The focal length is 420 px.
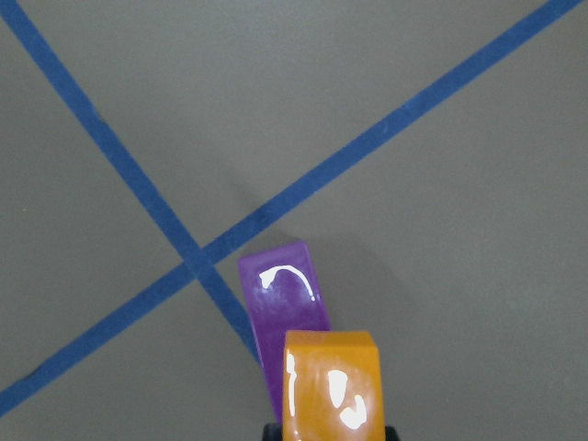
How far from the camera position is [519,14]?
0.656 feet

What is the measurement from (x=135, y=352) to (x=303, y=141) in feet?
0.42

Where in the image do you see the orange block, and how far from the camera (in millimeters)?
[331,385], 135 millimeters

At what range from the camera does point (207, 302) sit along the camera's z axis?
0.656 ft

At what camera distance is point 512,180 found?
0.659 ft

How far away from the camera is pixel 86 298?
19.9 cm

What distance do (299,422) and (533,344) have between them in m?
0.13

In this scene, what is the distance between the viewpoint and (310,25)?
0.653 feet

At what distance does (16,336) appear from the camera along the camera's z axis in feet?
0.65

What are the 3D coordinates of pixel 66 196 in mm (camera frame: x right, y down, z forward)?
(-107, -11, 199)

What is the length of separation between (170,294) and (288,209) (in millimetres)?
68

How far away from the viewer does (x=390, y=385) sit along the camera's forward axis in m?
0.20

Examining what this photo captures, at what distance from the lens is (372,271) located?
0.659ft

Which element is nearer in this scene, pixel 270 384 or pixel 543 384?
pixel 270 384

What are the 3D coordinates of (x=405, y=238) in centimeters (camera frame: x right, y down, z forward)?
(5.2, 0.9, 20.1)

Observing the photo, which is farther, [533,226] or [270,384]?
[533,226]

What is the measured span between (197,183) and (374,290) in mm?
97
